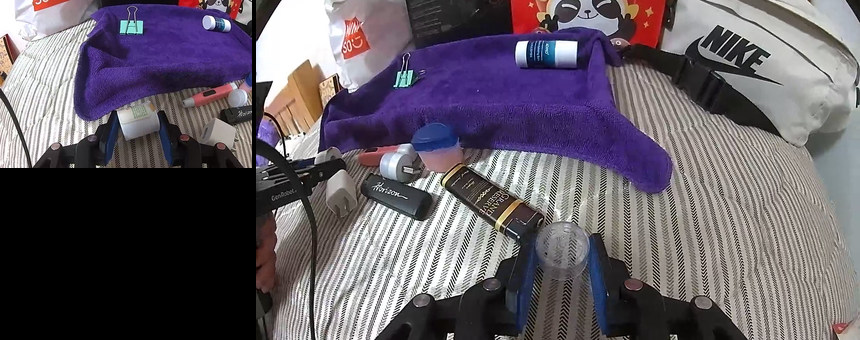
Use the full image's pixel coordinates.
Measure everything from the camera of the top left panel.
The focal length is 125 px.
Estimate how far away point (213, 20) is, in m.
0.221
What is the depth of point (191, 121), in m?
0.121
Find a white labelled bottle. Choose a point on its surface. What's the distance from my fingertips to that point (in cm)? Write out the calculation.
Where the fingertips would meet: at (137, 115), depth ≈ 13.1 cm
White labelled bottle: at (138, 122), depth ≈ 9.6 cm
Forward = object depth - fingertip depth = 9.6 - 13.1 = -3.5 cm
Right of the fingertips ≈ 0.1 cm
Down from the fingertips ≈ -0.3 cm
Total distance = sqrt(forward^2 + right^2 + down^2) = sqrt((-3.5)^2 + 0.1^2 + (-0.3)^2) = 3.5 cm
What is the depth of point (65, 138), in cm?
10.6
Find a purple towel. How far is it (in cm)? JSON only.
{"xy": [170, 54], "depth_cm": 18.0}
